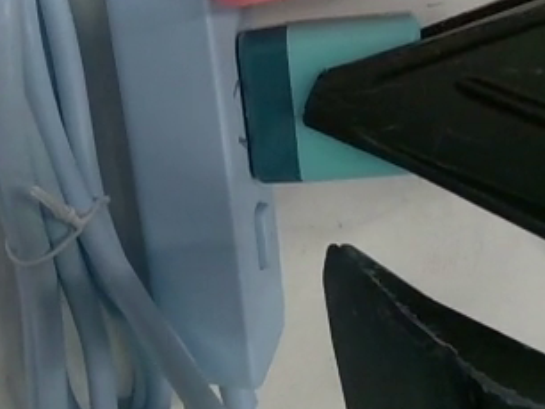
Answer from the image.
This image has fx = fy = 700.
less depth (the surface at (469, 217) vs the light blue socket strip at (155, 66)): light blue socket strip at (155, 66)
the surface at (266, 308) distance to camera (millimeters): 195
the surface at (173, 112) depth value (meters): 0.166
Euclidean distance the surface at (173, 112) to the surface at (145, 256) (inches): 1.7
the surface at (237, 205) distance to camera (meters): 0.175
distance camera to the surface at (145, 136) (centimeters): 17.0
